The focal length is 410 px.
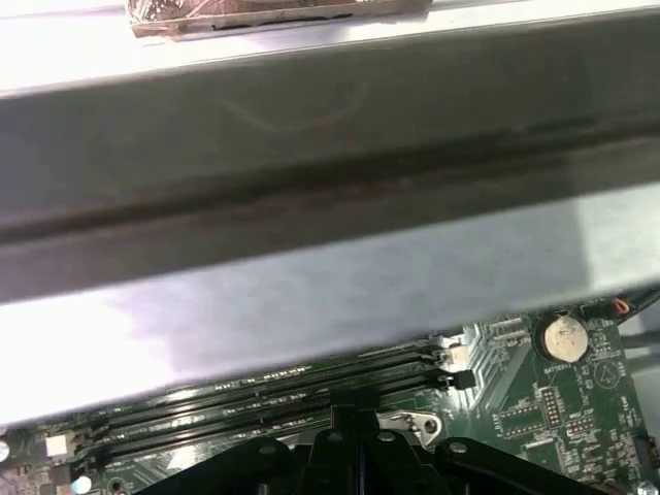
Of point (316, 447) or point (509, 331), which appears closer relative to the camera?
point (316, 447)

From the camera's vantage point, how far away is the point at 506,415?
0.578 ft

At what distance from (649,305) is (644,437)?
6.7 cm

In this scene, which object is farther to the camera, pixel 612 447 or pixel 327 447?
pixel 612 447

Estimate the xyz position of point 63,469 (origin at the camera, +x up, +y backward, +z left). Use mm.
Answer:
(-76, -141, 93)

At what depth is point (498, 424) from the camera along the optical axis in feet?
0.57

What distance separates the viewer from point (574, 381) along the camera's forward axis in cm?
18.1

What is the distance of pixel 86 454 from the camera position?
148mm

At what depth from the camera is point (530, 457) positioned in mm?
175

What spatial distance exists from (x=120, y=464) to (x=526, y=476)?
14.8 cm

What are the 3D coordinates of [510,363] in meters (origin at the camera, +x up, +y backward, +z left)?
(-0.049, -0.180, -0.080)

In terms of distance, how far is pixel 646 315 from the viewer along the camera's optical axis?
0.676 feet

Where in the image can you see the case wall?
(330, 206)

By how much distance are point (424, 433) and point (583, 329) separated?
84 millimetres

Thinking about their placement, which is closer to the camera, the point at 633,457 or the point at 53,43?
the point at 633,457

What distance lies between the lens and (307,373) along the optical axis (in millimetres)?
169

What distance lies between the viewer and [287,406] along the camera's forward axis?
0.548 feet

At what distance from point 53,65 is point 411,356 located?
0.22 meters
